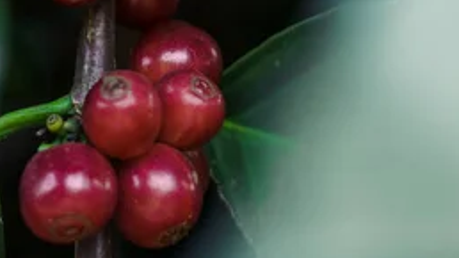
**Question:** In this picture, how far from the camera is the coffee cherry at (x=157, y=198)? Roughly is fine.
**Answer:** 30 cm.

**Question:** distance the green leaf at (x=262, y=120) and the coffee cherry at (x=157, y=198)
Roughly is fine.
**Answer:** 3 cm.

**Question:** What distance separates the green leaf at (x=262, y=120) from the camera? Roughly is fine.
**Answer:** 33 cm.

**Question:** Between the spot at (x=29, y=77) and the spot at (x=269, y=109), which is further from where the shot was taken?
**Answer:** The spot at (x=29, y=77).

